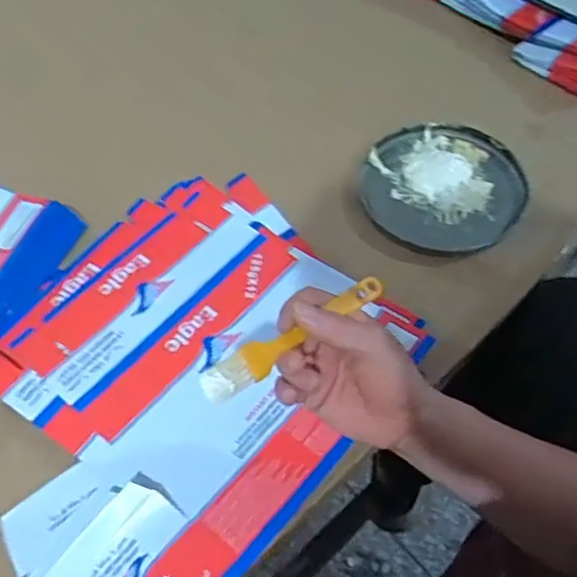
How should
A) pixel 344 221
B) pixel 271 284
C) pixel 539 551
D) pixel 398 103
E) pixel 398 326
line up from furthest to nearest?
pixel 398 103 → pixel 344 221 → pixel 271 284 → pixel 398 326 → pixel 539 551

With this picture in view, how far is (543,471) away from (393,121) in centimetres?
61.1

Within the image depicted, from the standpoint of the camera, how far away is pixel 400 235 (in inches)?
24.24

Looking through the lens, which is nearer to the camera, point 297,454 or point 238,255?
point 297,454

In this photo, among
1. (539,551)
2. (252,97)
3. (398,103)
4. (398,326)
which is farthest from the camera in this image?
(252,97)

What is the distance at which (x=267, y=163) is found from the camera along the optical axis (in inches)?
42.70

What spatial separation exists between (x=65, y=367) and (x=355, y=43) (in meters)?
0.53

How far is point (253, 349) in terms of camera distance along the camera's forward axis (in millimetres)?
364

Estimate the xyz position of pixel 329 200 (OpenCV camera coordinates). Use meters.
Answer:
(0.046, -0.101, 0.707)

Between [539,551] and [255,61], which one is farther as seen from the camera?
[255,61]

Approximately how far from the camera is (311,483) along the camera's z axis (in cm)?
45.7

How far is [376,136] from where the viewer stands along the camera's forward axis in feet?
3.10

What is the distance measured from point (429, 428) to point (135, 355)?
27.3cm

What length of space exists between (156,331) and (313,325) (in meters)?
0.23

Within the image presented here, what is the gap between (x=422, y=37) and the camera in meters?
0.77

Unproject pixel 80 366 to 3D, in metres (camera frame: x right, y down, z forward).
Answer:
(-0.181, 0.068, 0.539)

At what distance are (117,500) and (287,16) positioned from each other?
2.043 feet

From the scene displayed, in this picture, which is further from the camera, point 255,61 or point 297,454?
point 255,61

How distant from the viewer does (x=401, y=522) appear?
2.765 feet

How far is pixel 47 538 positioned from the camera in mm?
475

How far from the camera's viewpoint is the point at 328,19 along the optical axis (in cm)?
77.6

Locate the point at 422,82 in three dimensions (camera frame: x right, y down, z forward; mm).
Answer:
(170, -261, 784)

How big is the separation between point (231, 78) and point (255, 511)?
0.70 meters
